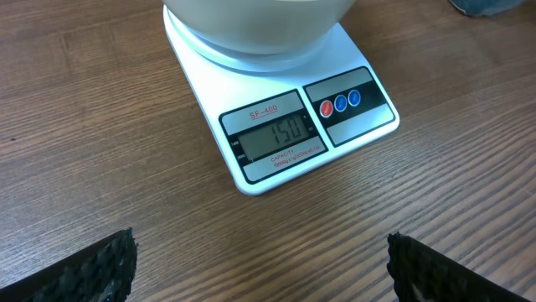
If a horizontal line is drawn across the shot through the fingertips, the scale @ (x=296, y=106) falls above it.
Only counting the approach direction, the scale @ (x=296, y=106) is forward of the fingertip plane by 13.5 centimeters.
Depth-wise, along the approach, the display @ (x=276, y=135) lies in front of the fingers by 11.5 centimeters.
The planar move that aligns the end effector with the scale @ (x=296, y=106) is 2.2 centimeters to the right and 1.1 centimeters up.
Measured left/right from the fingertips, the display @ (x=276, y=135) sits 0.6 centimeters to the right.
